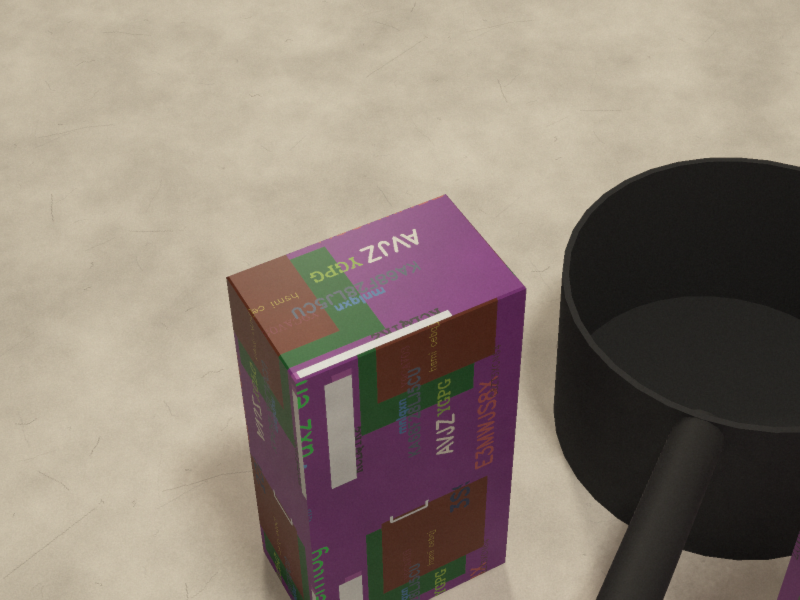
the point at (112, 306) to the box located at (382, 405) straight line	0.282 m
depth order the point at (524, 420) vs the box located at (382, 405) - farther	The point at (524, 420)
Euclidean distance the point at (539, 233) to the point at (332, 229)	0.115 m
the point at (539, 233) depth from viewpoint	0.798 m
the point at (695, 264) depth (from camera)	0.742 m
